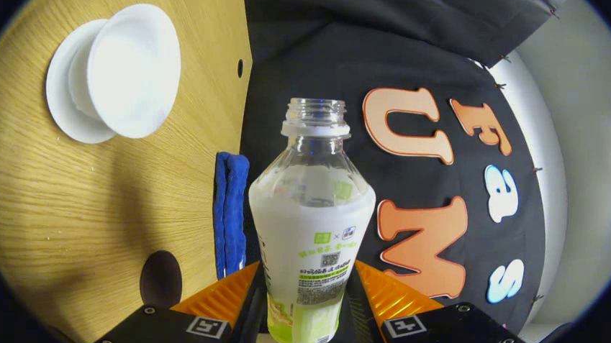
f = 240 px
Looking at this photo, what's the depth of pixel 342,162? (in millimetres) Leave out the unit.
95
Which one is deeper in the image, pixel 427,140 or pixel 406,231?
pixel 427,140
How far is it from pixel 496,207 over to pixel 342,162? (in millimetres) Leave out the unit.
944
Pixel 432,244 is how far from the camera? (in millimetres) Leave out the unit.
576
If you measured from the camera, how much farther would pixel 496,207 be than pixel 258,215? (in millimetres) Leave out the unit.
577
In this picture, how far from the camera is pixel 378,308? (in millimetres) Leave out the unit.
80
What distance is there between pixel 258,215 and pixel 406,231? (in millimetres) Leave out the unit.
597
